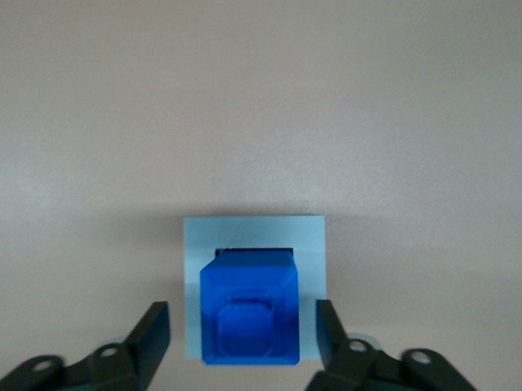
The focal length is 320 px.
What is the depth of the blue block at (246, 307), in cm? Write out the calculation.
Physical span ≈ 4.4 cm
Opposite edges: (201, 307), (298, 307)
Span in the image = 298 - 201 = 97 px
Depth = focal length · physical span / span in the image = 320 · 4.4 / 97 = 14.5 cm
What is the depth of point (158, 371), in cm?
27.4
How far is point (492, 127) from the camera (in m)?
0.274
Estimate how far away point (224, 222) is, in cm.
20.5
